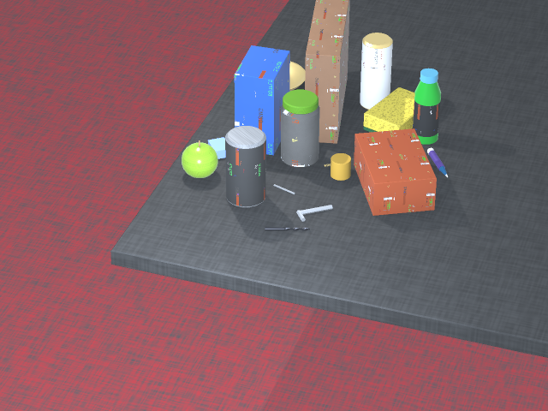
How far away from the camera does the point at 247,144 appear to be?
2.788 meters

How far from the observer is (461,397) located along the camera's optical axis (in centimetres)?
350.7

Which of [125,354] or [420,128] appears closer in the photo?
[420,128]

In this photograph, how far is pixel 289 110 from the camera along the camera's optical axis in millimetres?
2891

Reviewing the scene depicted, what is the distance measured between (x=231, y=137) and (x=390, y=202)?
27.8 centimetres

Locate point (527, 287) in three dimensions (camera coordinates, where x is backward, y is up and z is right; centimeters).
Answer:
(-268.3, -12.6, 39.1)

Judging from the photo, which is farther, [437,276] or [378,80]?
[378,80]

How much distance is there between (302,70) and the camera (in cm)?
318.0

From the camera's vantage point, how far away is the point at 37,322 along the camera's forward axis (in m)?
3.698

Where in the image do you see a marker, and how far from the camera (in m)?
(437, 161), 2.953 m

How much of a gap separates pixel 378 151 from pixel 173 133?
4.930 feet

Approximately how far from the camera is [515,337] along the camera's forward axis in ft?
8.487

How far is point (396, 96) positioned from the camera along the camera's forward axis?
3.083 metres

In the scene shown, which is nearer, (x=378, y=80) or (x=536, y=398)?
(x=378, y=80)

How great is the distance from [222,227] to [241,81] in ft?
0.877

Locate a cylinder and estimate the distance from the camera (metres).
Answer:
(341,166), 2.906 metres

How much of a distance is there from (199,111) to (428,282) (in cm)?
179.9

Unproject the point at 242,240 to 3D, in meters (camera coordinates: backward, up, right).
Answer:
(-2.781, -0.055, -0.050)

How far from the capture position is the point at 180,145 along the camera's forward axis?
4.274 m
